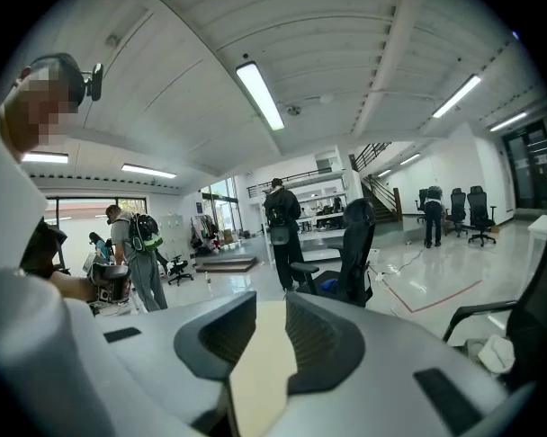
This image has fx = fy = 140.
From this vantage point, how far off is the spot at (211, 152) (metres)? Answer: It's roughly 2.67 meters from the lens.
From the camera, how far is the spot at (343, 277) (metres)? Answer: Around 0.77 meters.
Say whether the spot at (298, 137) is located less than 1 meter from the camera that shot this. (yes/no) Answer: No.
camera to the spot at (256, 130) distance pls
Measure in metres. Answer: Maybe 2.32 meters.
Need depth of the spot at (179, 290) from the camera. Measure in metres. Answer: 2.35 meters from the camera.
